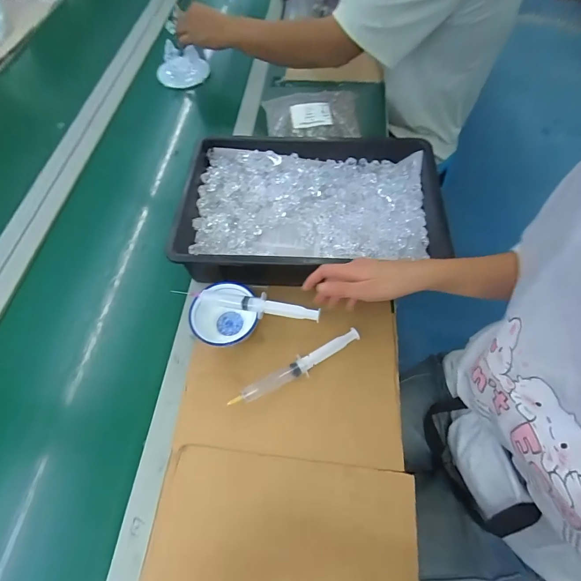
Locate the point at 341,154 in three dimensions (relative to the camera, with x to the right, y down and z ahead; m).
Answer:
(0.089, -0.237, 0.589)

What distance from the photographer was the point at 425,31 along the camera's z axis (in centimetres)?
60.0

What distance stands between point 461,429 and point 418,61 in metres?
0.67

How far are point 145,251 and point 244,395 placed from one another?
348mm

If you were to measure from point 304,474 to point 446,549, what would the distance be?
24.0 cm

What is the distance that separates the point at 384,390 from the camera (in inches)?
18.85

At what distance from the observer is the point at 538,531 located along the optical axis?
0.39 m

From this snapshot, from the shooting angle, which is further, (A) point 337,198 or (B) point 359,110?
(B) point 359,110

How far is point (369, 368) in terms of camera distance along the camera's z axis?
19.27 inches

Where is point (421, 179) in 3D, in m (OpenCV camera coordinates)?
(0.223, -0.190, 0.574)

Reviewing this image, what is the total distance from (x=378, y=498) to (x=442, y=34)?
77.6 cm

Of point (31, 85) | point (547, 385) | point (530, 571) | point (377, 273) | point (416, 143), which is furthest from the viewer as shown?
point (31, 85)

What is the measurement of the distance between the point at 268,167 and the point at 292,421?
16.78 inches

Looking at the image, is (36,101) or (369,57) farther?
(36,101)

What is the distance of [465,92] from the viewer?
2.523 feet

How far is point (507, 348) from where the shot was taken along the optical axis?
1.015ft

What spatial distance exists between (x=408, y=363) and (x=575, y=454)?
1.202ft

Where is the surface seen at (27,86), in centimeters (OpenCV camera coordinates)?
(-93.2, -72.4, 119.2)

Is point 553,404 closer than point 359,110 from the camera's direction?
Yes

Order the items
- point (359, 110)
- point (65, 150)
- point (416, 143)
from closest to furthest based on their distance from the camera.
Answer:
1. point (416, 143)
2. point (65, 150)
3. point (359, 110)

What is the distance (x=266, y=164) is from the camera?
0.60 m

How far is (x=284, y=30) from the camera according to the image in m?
0.63

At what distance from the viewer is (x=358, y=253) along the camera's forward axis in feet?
1.80
